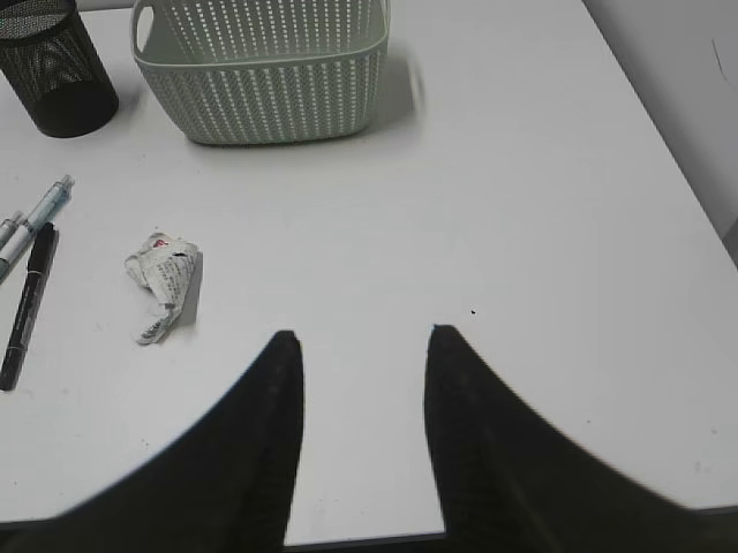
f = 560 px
> How far off is the basket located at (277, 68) from the hand's fingertips?
(A) 17.5 cm
(B) 24.7 cm
(C) 34.8 cm
(D) 12.4 cm
C
> What advance is still needed to bring the fingertips level with the paper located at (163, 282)?
(A) 10.2 cm
(B) 15.7 cm
(C) 24.2 cm
(D) 6.6 cm
C
> The paper is on the left or the right of the end effector?
(A) right
(B) left
B
